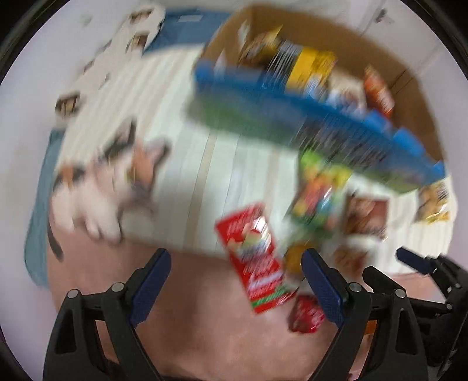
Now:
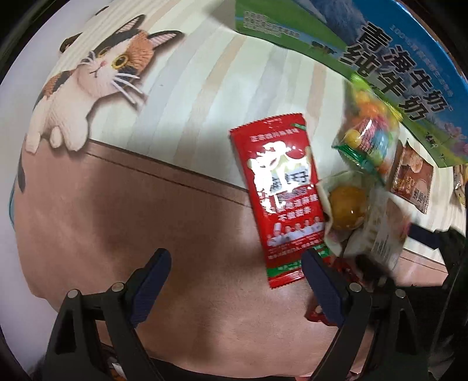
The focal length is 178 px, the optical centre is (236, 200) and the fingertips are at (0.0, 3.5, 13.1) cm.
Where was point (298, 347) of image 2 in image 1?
[286, 353]
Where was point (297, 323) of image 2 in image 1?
[280, 336]
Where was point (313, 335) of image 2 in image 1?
[296, 343]
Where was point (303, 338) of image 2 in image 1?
[289, 346]
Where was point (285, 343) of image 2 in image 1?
[275, 350]
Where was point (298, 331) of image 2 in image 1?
[283, 341]
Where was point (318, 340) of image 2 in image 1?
[302, 347]
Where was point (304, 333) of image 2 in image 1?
[288, 342]
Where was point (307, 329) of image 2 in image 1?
[289, 339]
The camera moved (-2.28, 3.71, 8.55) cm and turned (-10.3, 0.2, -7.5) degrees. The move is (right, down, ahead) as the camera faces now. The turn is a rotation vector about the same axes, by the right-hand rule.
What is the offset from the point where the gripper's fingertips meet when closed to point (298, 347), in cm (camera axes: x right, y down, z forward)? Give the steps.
Match in image 1: (286, 353)
Lens distortion: too large to triangulate
Depth by eye ≈ 13.7 cm
Right of the camera ≈ 6.8 cm
Down from the camera ≈ 16.1 cm
Offset = (right, down, depth) - fingertips = (6.8, 16.1, 13.7) - (0.0, 3.5, 13.1) = (6.8, 12.6, 0.6) cm
Is that point where the fingertips would close? no
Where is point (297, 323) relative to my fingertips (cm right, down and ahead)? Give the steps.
Match in image 1: (280, 336)
Lens distortion: too large to triangulate
Depth by eye ≈ 13.6 cm
Right of the camera ≈ 5.9 cm
Down from the camera ≈ 12.0 cm
Offset = (right, down, depth) - fingertips = (5.9, 12.0, 13.6) - (0.0, 3.5, 13.1) = (5.9, 8.5, 0.5) cm
Is that point where the fingertips would close? no
